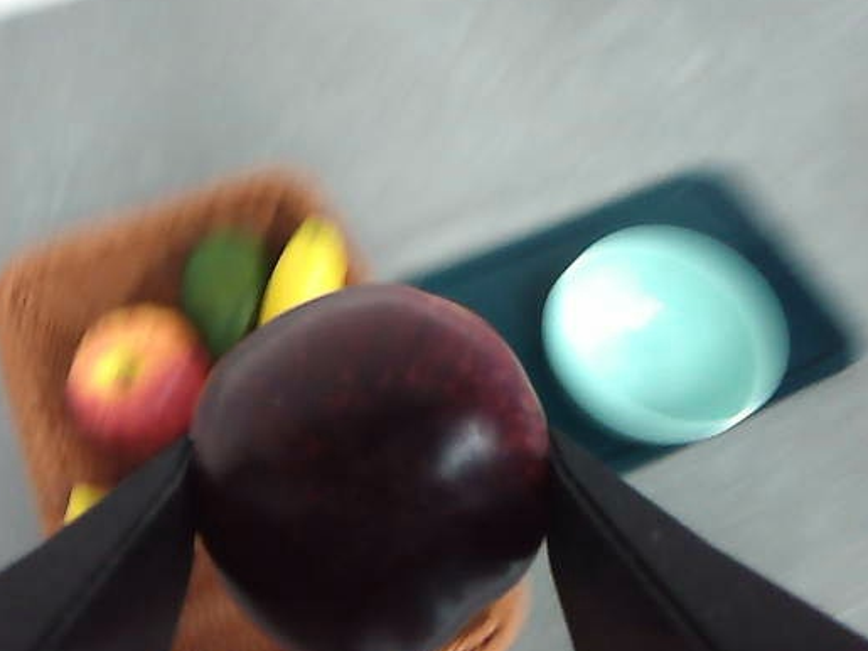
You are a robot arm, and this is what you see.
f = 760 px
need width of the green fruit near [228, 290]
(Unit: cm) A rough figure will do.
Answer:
My estimate is 4 centimeters.
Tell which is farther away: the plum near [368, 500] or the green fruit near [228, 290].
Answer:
It's the green fruit.
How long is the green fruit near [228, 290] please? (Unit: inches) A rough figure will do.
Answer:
Roughly 3 inches.
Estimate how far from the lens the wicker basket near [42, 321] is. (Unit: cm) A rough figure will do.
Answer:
It's 43 centimeters away.
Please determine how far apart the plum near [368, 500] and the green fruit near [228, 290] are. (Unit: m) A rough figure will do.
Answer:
0.34 meters
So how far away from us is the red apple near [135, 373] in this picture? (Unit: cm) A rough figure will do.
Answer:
I'd estimate 39 centimeters.
